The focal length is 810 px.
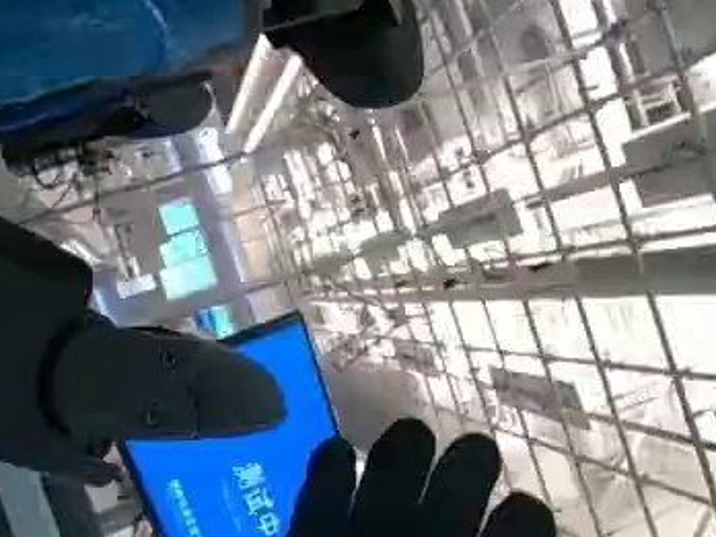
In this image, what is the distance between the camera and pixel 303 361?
4.085ft

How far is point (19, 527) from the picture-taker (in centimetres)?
99.8

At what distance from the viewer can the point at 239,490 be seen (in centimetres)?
122.2

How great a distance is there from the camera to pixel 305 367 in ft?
4.09
